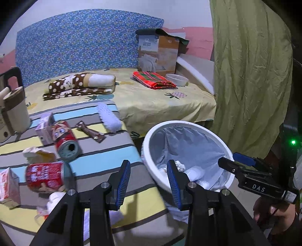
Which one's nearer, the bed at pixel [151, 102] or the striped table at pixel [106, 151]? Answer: The striped table
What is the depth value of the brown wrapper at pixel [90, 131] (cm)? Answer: 25.2 cm
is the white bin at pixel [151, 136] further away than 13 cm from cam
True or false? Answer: True
